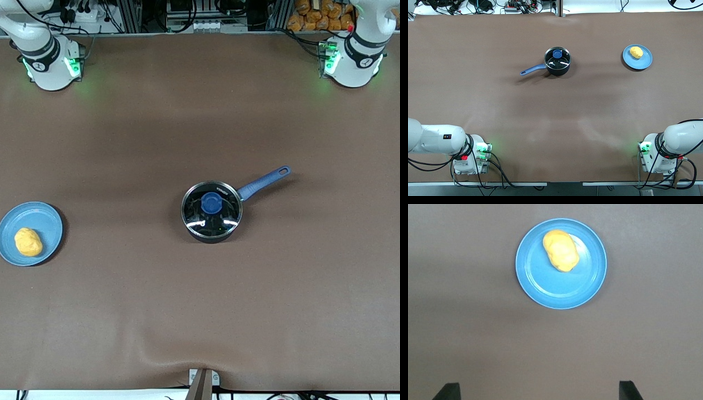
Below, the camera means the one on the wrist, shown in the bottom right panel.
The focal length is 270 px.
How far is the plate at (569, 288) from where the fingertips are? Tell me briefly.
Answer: 448 millimetres away.
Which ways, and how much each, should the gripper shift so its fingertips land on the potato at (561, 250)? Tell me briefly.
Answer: Roughly 22 millimetres right, 92 millimetres up and 397 millimetres forward.
